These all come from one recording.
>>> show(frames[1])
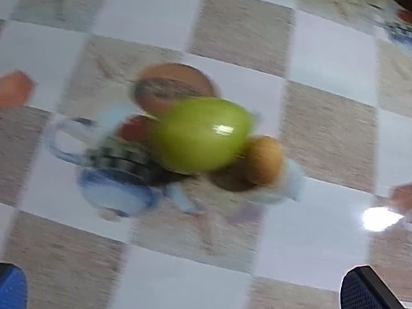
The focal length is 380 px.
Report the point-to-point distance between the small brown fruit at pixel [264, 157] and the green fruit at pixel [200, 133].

~37 mm

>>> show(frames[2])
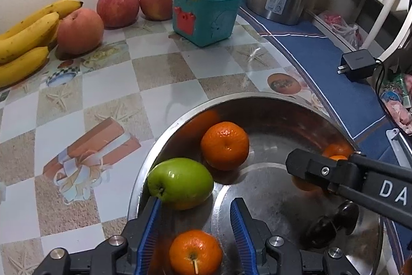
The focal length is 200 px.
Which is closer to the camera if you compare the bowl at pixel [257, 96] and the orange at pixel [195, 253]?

the orange

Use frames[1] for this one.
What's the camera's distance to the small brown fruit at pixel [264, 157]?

~194 mm

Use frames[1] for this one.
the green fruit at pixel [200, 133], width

~54 mm

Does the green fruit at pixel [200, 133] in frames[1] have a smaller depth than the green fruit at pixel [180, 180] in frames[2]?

no

